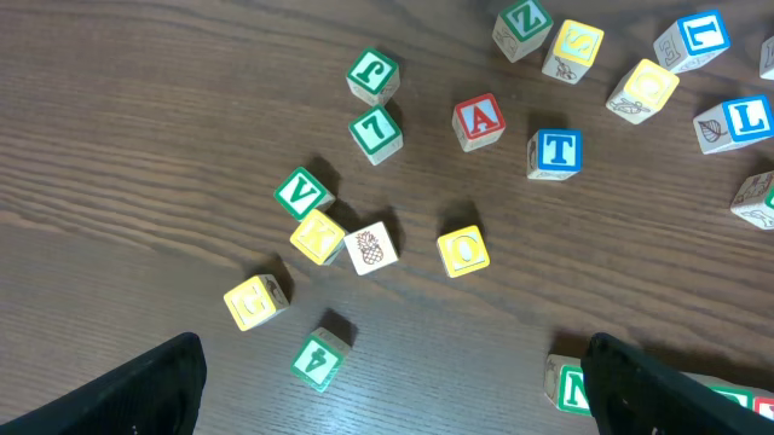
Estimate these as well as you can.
Using the yellow-faced cube at (461, 245) as the anchor, which vertical direction in the image is the yellow block at (578, 36)? Answer up or down.

up

Should the yellow block at (578, 36) go left or right if it is to be horizontally centred in this photo?

left

in the image, relative to the yellow block at (578, 36), is the blank yellow cube at (256, 301) left or right?

left

Looking at the picture, is the blank yellow cube at (256, 301) down or up from the yellow block at (578, 36)? Just say which.

down

Look at the yellow-faced cube at (461, 245): is the yellow block at (578, 36) to its left or its right in the photo?

right

So the gripper opens to 20 mm. Is the yellow-faced cube at (461, 245) too wide for it? (Y/N)

Y

Would the yellow block at (578, 36) be too wide to fit between fingers spread 20 mm apart? (Y/N)

Y

